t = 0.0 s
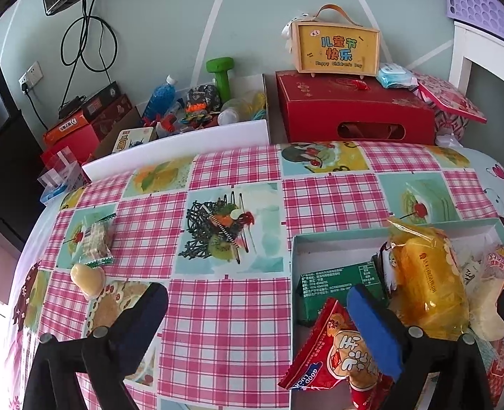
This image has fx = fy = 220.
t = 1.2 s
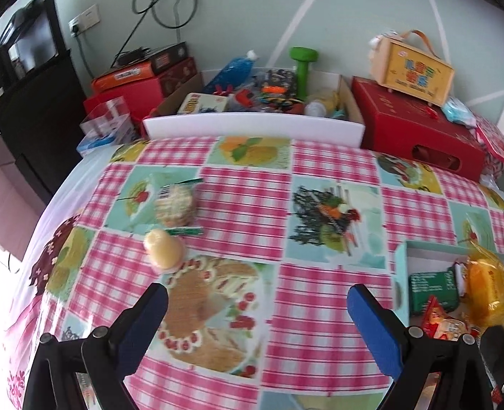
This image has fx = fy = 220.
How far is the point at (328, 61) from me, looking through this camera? About 48.7 cm.
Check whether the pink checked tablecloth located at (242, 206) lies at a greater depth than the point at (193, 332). Yes.
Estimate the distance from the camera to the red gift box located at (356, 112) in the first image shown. About 35.2 cm.
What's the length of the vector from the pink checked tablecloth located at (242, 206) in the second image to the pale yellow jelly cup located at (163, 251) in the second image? About 10.8 cm.
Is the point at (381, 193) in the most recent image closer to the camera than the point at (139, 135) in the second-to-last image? Yes.
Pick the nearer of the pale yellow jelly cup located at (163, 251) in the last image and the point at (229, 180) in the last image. The pale yellow jelly cup located at (163, 251) in the last image.
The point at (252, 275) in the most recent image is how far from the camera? About 21.2 cm.
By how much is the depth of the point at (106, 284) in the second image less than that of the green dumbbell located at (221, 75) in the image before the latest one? 29.1 cm.
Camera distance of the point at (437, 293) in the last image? About 14.9 cm.
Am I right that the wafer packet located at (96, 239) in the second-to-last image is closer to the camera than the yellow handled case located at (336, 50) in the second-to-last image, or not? Yes.
